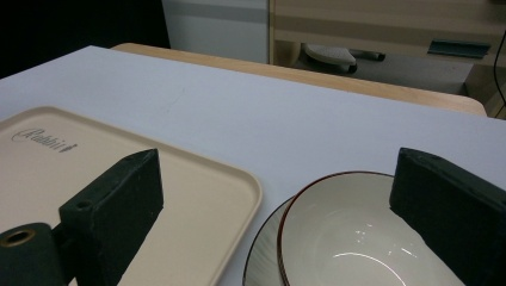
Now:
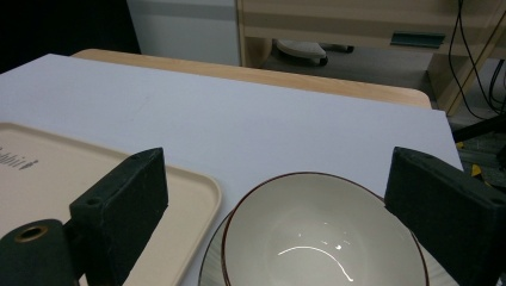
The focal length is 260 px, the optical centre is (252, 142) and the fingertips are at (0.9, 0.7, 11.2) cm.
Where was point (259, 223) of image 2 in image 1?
[311, 223]
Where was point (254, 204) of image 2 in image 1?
[308, 202]
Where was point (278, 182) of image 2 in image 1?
[335, 180]
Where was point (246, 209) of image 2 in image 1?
[299, 207]
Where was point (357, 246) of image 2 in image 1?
[420, 256]
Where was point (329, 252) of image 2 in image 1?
[385, 261]
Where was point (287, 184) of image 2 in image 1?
[342, 182]
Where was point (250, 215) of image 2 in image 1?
[302, 213]
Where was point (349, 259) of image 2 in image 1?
[409, 271]
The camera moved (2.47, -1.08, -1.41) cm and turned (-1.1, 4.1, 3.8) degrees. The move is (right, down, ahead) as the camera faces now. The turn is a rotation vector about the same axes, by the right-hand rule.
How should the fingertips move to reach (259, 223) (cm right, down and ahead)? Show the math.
In image 1: (311, 223)
Lens distortion: small
Corrected for the turn = (311, 223) rotated by (1.1, -4.1, -3.8) degrees = (296, 213)
Shift in x = 296 - 259 = 37 px
Pixels from centre = 296 - 252 = 44 px
Depth = (focal length * move right - pixels from centre * move ahead) / shift = (260 * 2.47 - 44 * (-1.41)) / 37 = (642.2 - (-62.04)) / 37 = 704.24 / 37 = 19.0 cm
Right of the camera = (x - centre x) * depth / focal length = (259 - 252) * 19.0 / 260 = 0.5 cm
Down from the camera = (y - centre y) * depth / focal length = (223 - 142) * 19.0 / 260 = 5.9 cm
From the fingertips = (right, down, depth) - fingertips = (0.5, 5.9, 19.0) - (0.9, 0.7, 11.2) = (-0.4, 5.2, 7.8) cm
Would the fingertips close on that exact spot? no
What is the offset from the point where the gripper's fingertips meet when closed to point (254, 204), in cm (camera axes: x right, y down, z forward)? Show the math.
In image 1: (308, 202)
Lens distortion: small
Corrected for the turn = (308, 202) rotated by (1.1, -4.1, -3.8) degrees = (292, 193)
Shift in x = 292 - 254 = 38 px
Pixels from centre = 292 - 252 = 40 px
Depth = (focal length * move right - pixels from centre * move ahead) / shift = (260 * 2.47 - 40 * (-1.41)) / 38 = (642.2 - (-56.4)) / 38 = 698.6 / 38 = 18.4 cm
Right of the camera = (x - centre x) * depth / focal length = (254 - 252) * 18.4 / 260 = 0.1 cm
Down from the camera = (y - centre y) * depth / focal length = (204 - 142) * 18.4 / 260 = 4.4 cm
From the fingertips = (right, down, depth) - fingertips = (0.1, 4.4, 18.4) - (0.9, 0.7, 11.2) = (-0.8, 3.7, 7.2) cm
Would the fingertips close on that exact spot? no
